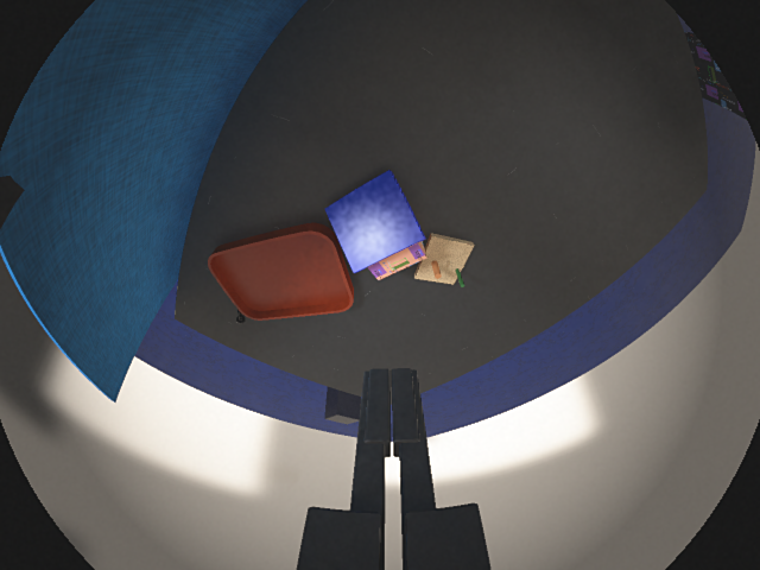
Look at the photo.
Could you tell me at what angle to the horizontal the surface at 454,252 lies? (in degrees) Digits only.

0

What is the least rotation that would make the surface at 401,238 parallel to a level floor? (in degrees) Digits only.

38

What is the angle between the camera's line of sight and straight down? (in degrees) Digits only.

44

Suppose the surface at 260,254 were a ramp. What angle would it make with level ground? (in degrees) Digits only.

0

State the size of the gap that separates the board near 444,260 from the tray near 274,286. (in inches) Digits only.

4.9

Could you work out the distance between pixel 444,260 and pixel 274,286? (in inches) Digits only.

13.8

